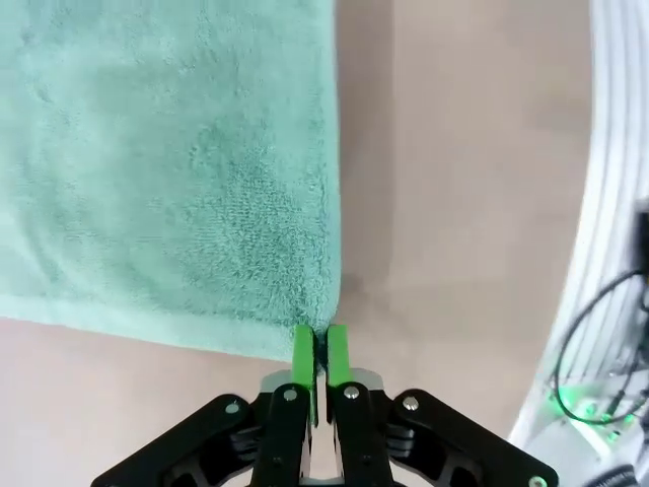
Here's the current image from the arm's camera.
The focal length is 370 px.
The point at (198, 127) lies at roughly 0.145m from the camera.
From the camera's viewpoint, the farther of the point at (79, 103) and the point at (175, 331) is the point at (175, 331).
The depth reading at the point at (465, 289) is 0.181m.
